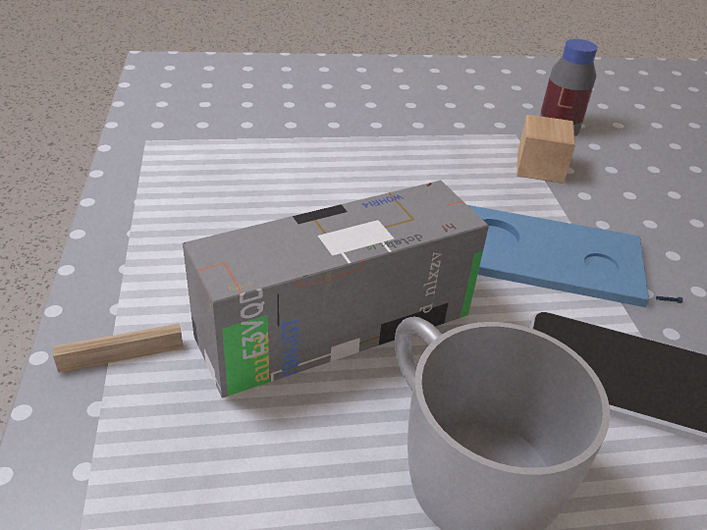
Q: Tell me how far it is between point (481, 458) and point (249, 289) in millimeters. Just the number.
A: 154
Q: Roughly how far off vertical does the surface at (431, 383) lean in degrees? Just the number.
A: 2
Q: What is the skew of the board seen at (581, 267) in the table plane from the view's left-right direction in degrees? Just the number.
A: 13
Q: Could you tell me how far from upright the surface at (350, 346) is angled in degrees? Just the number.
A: 0
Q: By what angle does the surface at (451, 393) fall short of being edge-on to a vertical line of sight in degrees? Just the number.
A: 6
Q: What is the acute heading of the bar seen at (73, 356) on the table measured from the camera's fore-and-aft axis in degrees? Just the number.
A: 68
